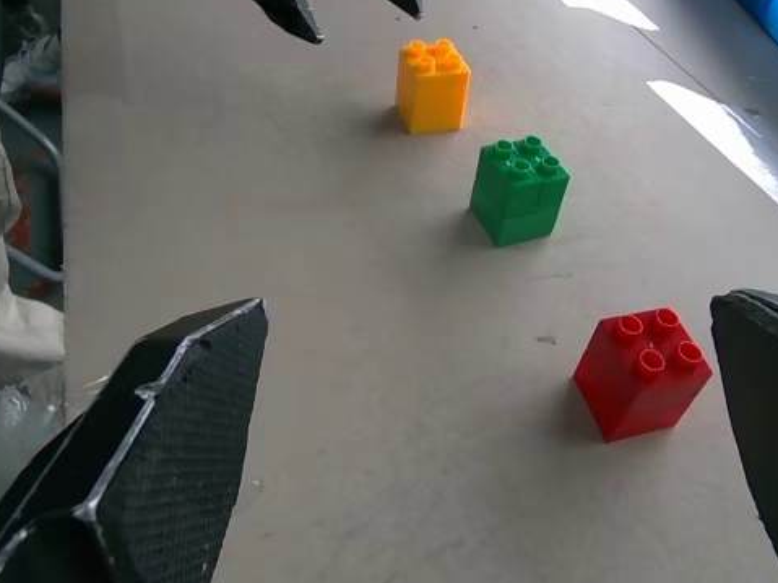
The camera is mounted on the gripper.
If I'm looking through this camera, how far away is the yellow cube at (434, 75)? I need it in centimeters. I'd estimate 32.2 centimeters.
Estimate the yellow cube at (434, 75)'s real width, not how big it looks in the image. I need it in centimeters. About 3.8 centimeters, judging by the image.
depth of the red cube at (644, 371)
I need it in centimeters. About 20.8 centimeters.
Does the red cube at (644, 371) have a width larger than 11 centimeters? nope
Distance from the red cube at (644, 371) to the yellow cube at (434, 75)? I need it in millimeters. My estimate is 185 millimeters.
